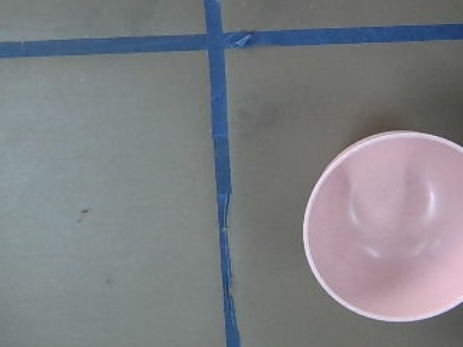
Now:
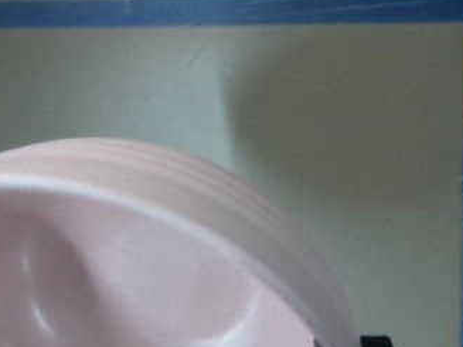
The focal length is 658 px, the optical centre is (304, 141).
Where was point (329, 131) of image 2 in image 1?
[140, 109]
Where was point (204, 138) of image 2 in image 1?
[69, 118]
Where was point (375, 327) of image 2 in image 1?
[173, 221]
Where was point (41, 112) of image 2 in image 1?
out of view
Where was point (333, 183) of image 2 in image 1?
[144, 138]
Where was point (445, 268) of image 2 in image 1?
[208, 181]
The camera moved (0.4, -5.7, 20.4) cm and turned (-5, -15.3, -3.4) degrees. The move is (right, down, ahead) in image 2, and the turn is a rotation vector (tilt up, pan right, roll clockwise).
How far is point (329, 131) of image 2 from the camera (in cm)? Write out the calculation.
Same point in image 1: (140, 109)
Lens distortion: small
Without the rotation = (140, 109) rotated by (5, 15.3, 3.4) degrees = (322, 48)
Parallax in y = 48 - 131 = -83 px
Pixels from centre = 48 - 141 = -93 px
Depth = (focal length * move down - pixels from centre * move ahead) / parallax = (658 * (-5.7) - (-93) * 20.4) / (-83) = (-3750.6 - (-1897.2)) / (-83) = -1853.4 / (-83) = 22.3 cm
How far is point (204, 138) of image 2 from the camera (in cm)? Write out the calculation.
Same point in image 1: (69, 118)
Lens distortion: small
Without the rotation = (69, 118) rotated by (5, 15.3, 3.4) degrees = (256, 55)
Parallax in y = 55 - 138 = -83 px
Pixels from centre = 55 - 141 = -86 px
Depth = (focal length * move down - pixels from centre * move ahead) / parallax = (658 * (-5.7) - (-86) * 20.4) / (-83) = (-3750.6 - (-1754.4)) / (-83) = -1996.2 / (-83) = 24.1 cm
